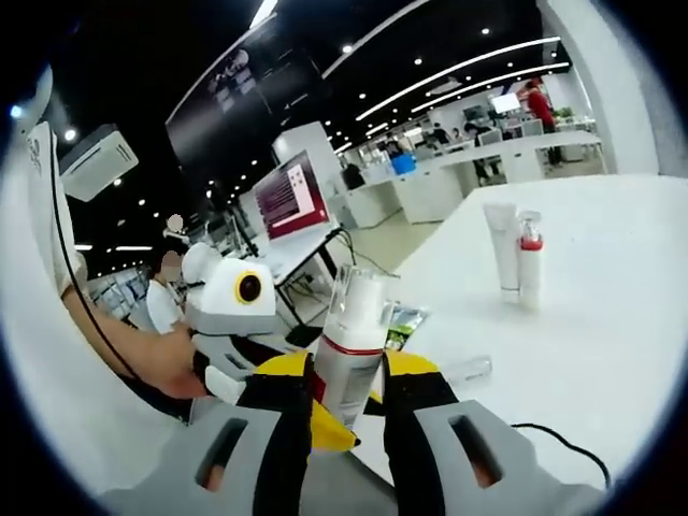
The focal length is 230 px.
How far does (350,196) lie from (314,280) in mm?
2050

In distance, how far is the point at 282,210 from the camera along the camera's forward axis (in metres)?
0.729

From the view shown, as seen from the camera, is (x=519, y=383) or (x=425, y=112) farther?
(x=425, y=112)

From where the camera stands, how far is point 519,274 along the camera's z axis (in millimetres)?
286

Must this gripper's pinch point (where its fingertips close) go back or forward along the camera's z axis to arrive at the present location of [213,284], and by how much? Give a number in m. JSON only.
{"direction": "forward", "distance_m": 0.026}

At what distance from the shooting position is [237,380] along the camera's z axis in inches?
4.29

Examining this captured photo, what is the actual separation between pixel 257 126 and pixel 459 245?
66.5 cm

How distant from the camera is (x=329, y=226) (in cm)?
61.4

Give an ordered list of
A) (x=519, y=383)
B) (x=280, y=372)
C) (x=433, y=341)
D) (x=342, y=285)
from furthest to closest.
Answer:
(x=433, y=341) > (x=519, y=383) > (x=342, y=285) > (x=280, y=372)

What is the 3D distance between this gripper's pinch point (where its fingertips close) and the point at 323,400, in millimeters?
42

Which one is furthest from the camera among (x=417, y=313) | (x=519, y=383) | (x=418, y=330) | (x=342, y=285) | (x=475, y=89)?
(x=475, y=89)

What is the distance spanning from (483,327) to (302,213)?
1.839 feet

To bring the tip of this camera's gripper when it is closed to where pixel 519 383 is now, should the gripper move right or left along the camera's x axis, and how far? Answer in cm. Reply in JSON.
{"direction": "right", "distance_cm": 21.4}

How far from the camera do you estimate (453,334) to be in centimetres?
33.9

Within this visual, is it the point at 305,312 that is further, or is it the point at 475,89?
the point at 475,89

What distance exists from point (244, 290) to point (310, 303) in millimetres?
2205

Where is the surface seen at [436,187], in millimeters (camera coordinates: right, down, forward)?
(1129, -822, 2581)

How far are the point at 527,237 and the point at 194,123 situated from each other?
937 millimetres

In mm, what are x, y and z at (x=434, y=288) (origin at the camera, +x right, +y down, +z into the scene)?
(200, 78, 481)

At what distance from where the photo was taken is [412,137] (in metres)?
4.743

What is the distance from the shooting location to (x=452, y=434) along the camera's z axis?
0.145 ft

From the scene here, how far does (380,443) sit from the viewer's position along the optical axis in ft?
0.715

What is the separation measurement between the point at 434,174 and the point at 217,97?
253.2cm

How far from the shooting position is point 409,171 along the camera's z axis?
289.7 centimetres

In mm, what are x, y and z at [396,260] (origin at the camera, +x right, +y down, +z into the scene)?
(542, 73, 2413)

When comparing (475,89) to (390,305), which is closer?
(390,305)

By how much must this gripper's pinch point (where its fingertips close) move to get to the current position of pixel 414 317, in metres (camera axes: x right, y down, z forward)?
(0.125, 0.071, 0.297)
